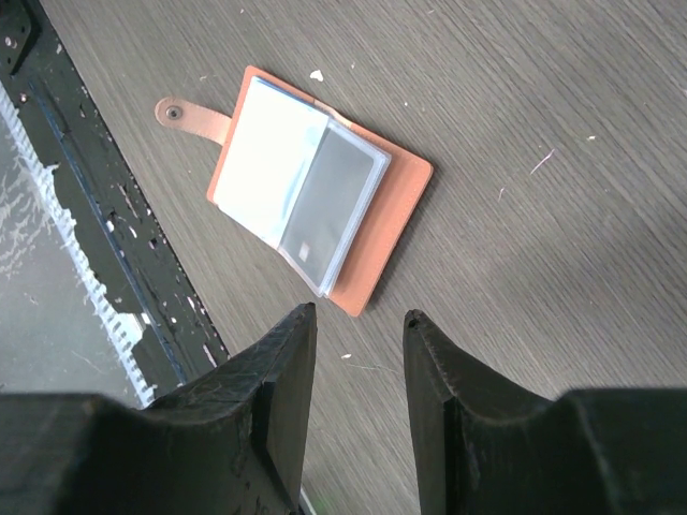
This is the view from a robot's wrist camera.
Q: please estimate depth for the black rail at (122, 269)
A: 42.9 cm
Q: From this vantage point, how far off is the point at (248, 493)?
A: 6.6 cm
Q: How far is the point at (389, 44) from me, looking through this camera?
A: 27.3 cm
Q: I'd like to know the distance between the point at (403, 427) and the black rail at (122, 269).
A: 29.0 cm
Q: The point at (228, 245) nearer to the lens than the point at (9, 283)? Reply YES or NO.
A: YES
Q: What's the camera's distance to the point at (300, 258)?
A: 29.4 cm
